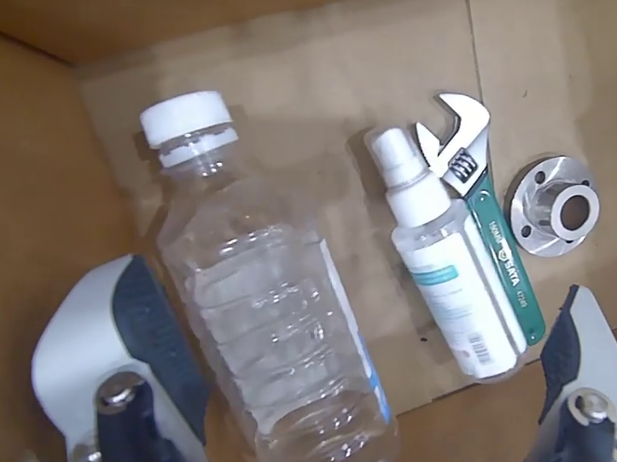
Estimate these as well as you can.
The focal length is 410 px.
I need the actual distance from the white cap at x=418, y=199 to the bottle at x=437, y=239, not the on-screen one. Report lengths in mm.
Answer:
About 20mm.
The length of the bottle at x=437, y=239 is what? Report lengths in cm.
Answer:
About 13.5cm.
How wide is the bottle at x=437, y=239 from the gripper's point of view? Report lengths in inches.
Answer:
About 1.5in.
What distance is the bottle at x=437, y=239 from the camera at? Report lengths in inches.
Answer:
About 7.3in.
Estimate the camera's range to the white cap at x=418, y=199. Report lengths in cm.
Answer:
About 18.0cm.
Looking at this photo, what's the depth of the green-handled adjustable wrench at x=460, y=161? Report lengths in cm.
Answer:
About 18.8cm.
